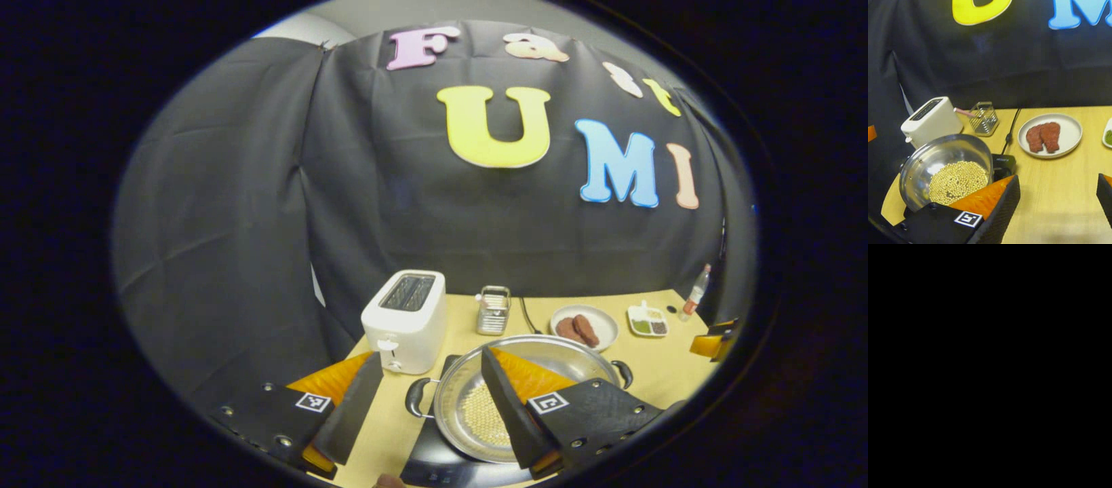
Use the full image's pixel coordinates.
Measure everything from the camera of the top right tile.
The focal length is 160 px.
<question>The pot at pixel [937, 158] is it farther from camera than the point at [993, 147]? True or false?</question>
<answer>false</answer>
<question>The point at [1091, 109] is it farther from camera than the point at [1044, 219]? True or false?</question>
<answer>true</answer>
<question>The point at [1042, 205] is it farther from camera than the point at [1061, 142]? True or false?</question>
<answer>false</answer>
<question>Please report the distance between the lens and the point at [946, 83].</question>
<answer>30 inches</answer>
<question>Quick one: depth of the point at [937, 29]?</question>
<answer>25 inches</answer>
